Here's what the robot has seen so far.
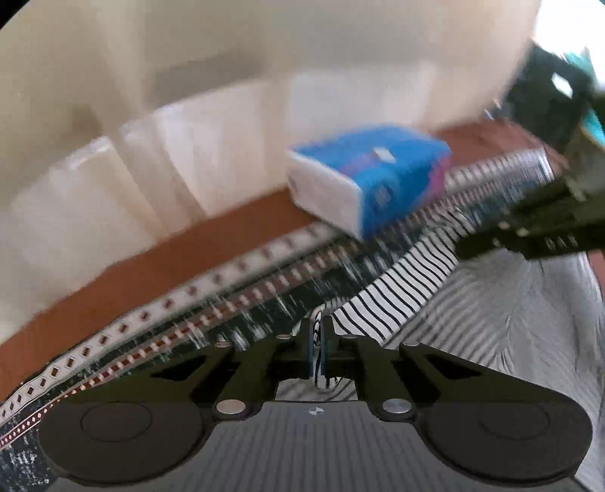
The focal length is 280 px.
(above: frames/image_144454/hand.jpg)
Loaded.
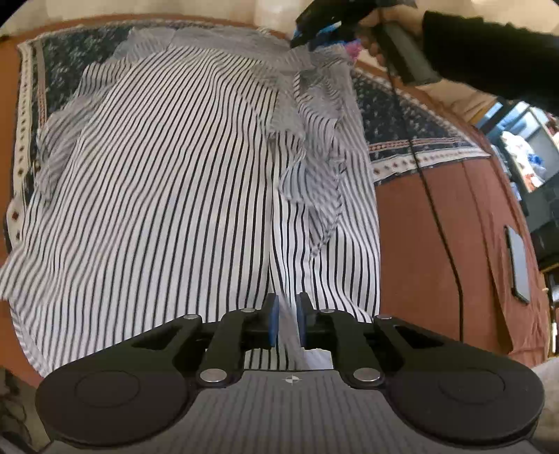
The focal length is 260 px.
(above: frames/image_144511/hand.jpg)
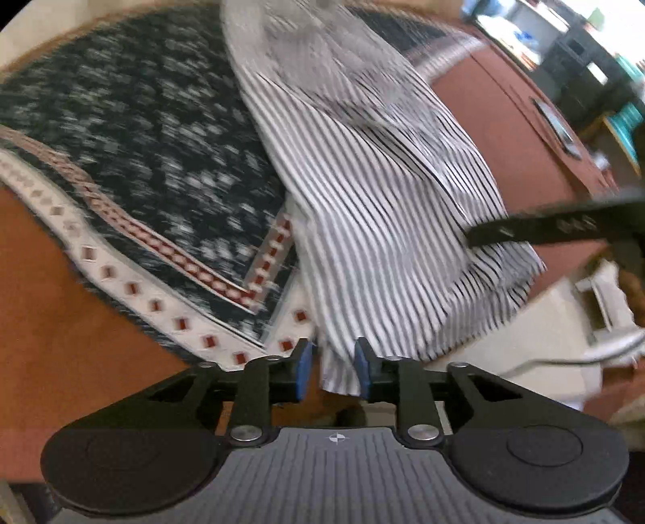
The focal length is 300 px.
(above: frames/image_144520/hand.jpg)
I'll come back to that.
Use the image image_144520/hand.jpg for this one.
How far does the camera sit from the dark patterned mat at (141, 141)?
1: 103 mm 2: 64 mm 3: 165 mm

3

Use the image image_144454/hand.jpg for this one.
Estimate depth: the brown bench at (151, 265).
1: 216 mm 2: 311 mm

1

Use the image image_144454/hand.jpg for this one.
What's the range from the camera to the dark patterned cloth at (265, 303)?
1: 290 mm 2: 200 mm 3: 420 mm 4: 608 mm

2

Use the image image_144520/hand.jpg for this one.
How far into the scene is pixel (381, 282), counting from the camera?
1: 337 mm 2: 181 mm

2

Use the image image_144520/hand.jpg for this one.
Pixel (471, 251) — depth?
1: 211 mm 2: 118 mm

1

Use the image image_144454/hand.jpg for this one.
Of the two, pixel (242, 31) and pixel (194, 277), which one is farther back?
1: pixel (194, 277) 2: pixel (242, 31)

1

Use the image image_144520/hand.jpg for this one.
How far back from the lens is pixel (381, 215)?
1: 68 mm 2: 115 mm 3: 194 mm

3

